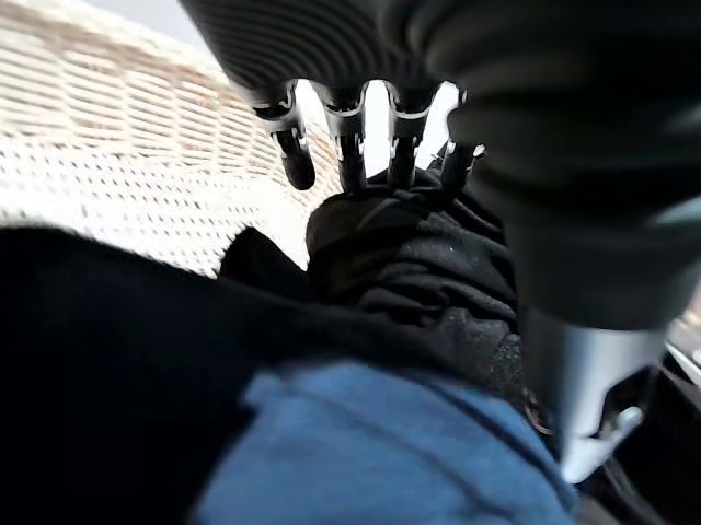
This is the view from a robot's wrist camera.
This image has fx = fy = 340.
Say whether pixel (244, 55) is located less than 10 centimeters from the camera that shot this.
A: Yes
B: No
A
Which has the larger distance to the camera, pixel (319, 497) or pixel (193, 284)?
A: pixel (193, 284)
B: pixel (319, 497)
A
Could you check which is nearer to the camera, pixel (198, 156) or pixel (43, 283)?
A: pixel (198, 156)
B: pixel (43, 283)
B
